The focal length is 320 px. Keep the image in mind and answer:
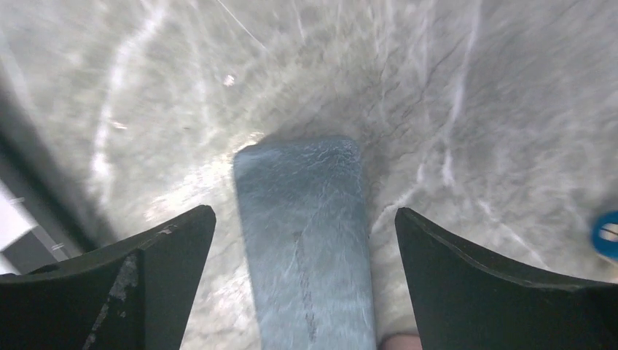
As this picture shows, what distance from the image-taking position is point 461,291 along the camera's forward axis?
82 mm

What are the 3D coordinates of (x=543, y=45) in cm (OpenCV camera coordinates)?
(12.3, -6.9, 16.8)

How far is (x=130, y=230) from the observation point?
21.1 centimetres

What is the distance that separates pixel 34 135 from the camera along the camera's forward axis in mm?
201

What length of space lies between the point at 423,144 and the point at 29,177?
250 mm

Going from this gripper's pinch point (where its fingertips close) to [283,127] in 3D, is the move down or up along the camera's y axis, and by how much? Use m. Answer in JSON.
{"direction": "up", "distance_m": 0.046}

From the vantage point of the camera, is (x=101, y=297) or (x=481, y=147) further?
(x=481, y=147)

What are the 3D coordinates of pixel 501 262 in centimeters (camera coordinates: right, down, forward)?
(4.9, 2.3, 8.2)

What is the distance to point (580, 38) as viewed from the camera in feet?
0.543

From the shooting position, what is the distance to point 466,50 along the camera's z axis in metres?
0.171

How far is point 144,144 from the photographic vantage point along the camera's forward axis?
0.647ft

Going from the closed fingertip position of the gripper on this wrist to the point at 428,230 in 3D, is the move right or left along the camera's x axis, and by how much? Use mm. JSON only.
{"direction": "right", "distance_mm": 45}

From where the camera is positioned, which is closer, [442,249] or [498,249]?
[442,249]

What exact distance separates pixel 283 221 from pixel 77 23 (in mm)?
168

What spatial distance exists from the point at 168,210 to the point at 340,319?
0.127 meters

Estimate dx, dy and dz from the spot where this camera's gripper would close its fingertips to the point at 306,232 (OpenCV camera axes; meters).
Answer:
(0.001, 0.012, 0.014)

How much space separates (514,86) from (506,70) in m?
0.010

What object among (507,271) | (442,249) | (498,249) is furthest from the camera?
(498,249)

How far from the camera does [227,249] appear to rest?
20.9 cm

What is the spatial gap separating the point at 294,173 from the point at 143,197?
114 mm

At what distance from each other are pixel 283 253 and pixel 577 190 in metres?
0.174

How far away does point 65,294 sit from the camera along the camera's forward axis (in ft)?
0.205

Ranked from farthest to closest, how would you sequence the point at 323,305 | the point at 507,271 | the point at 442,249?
the point at 323,305 → the point at 442,249 → the point at 507,271

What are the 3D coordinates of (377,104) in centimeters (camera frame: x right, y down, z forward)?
(3.6, -3.9, 18.1)

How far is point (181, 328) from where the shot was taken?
0.380 ft

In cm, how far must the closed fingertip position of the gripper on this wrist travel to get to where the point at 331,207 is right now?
1.7

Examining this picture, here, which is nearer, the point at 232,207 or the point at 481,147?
the point at 481,147
